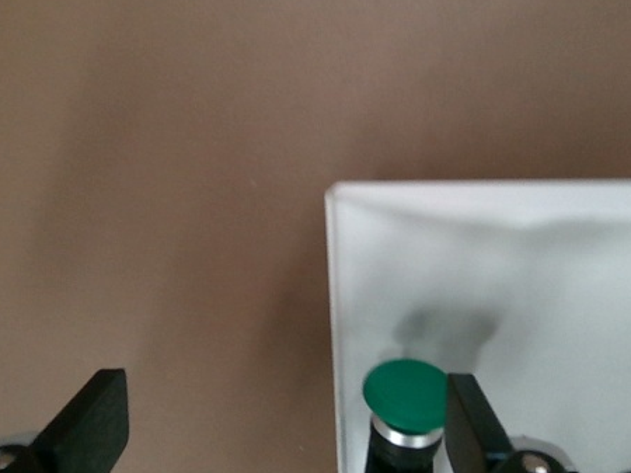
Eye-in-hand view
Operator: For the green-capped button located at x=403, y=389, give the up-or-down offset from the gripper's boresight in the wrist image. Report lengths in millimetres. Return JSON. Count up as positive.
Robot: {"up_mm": -25}
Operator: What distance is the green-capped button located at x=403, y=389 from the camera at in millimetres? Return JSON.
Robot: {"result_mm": 214}
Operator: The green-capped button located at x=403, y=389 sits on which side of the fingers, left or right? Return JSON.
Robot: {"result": "right"}
